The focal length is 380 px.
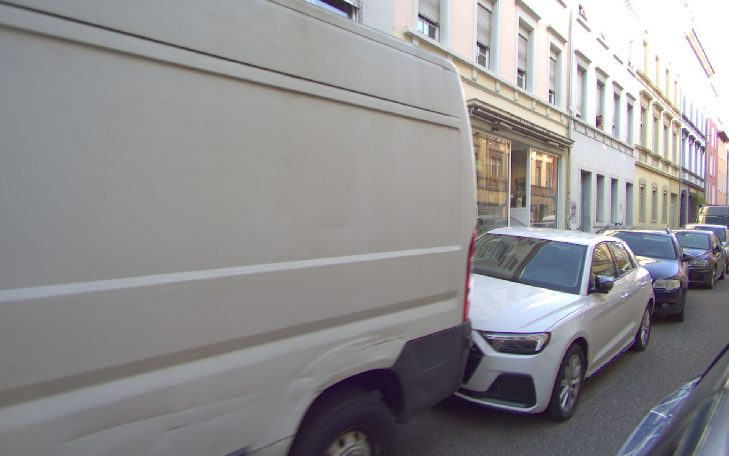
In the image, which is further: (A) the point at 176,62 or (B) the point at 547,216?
(B) the point at 547,216

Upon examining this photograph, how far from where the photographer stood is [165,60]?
113 centimetres

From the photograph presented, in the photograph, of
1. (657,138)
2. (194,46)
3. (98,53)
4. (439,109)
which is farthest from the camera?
(657,138)

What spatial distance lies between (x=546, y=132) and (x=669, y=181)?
18.5 meters

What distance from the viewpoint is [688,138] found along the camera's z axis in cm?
2759

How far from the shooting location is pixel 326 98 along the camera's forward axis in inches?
55.7

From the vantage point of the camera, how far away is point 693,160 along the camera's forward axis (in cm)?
2843

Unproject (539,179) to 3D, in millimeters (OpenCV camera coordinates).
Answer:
(6579, -1569, 13798)

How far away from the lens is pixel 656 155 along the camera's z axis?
21.1 m

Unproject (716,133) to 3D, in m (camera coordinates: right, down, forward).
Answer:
(34.08, -8.28, 36.01)

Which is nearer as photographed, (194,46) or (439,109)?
(194,46)

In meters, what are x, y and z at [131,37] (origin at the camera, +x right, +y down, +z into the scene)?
(-0.66, -0.52, 1.09)

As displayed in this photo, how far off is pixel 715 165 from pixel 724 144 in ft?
15.3

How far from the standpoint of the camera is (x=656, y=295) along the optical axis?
5.80m

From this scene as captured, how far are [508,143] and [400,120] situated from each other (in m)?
9.63

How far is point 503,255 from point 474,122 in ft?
6.89

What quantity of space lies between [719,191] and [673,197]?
22.4 metres

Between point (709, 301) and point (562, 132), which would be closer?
point (709, 301)

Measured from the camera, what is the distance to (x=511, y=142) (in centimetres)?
1060

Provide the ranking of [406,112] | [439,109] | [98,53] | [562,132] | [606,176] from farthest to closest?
[606,176] > [562,132] > [439,109] > [406,112] > [98,53]

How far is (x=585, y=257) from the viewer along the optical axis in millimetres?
3687

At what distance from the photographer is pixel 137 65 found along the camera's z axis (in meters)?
1.12

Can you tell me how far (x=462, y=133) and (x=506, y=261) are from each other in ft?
7.35
